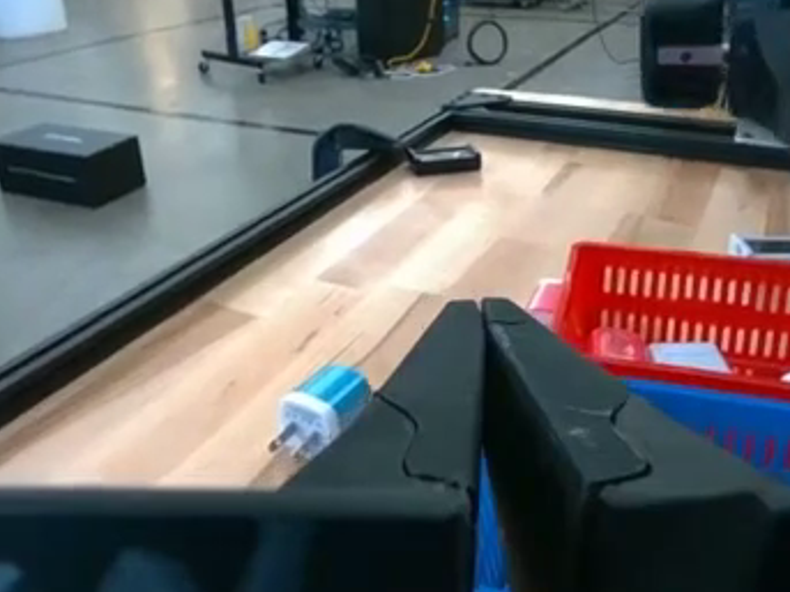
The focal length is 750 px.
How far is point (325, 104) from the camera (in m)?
3.795
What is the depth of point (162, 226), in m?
2.574
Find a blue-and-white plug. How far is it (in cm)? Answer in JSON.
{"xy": [325, 401], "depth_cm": 33.2}
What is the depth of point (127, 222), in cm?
263.0
